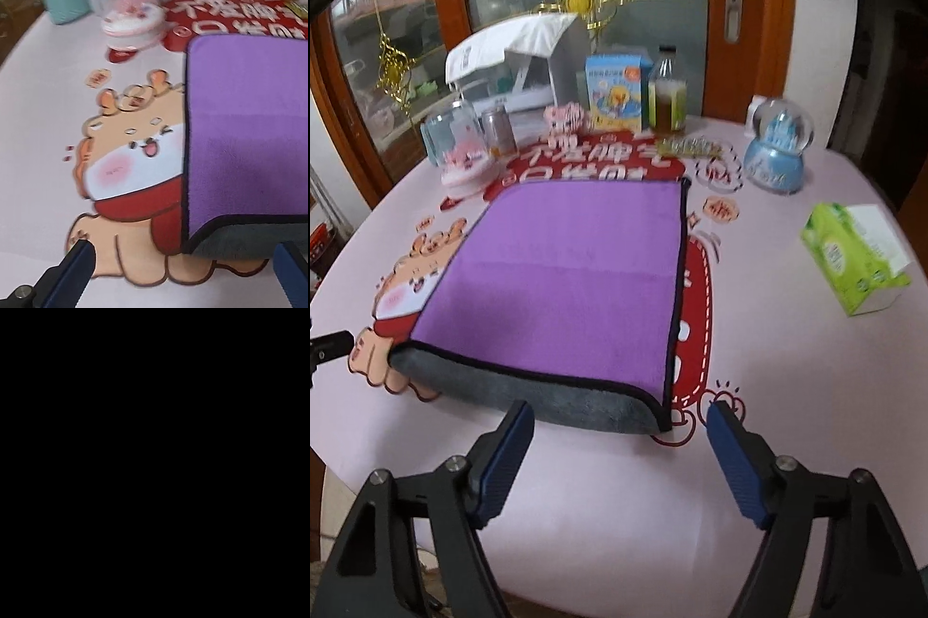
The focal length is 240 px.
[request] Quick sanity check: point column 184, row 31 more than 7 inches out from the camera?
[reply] yes
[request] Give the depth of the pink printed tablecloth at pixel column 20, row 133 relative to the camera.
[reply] 12.8 inches
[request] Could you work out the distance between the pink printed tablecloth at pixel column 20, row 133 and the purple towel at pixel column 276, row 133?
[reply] 13.9 inches
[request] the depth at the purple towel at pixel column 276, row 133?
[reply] 9.8 inches
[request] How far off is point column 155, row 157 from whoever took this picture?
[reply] 10.3 inches
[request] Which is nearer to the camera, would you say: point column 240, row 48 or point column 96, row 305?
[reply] point column 96, row 305
